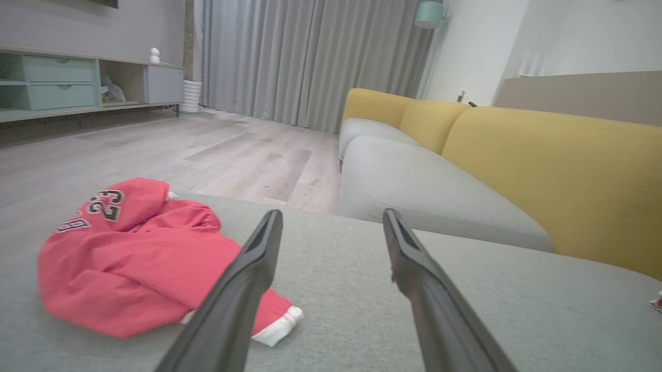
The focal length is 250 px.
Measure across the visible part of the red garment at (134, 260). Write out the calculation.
Actual size ≈ 16.1 cm
Endpoints: (67, 321), (199, 203)
Size in pixels = √((199 - 67)² + (321 - 203)²) = 177 px
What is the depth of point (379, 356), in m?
0.201
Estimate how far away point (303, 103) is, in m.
3.460
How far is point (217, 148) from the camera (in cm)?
187.5
